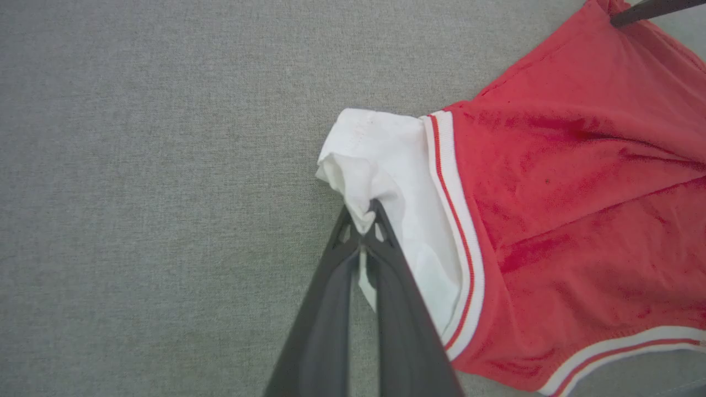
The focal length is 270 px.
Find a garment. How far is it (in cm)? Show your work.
Location: (547, 218)
Opposite edges: (494, 82), (620, 358)
Span in pixels = sqrt((620 - 494)^2 + (358 - 82)^2) = 303 px
Physical span ≈ 20.2 cm
Distance = focal length * physical span / span in pixels = 270 * 20.2 / 303 = 18.0 cm
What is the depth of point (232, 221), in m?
0.154
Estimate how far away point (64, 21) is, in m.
0.179
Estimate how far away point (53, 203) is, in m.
0.146
